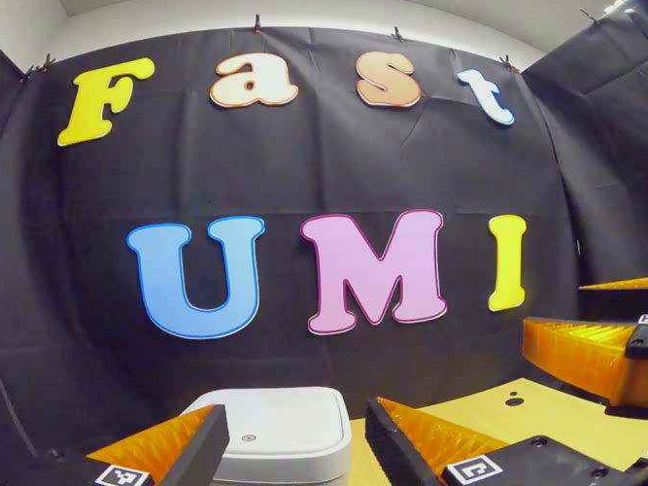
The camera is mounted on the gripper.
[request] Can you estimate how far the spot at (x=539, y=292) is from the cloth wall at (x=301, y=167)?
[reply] 819 mm
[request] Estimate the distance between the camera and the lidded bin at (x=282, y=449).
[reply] 235 mm
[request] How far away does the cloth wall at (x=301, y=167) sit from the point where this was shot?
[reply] 709 mm
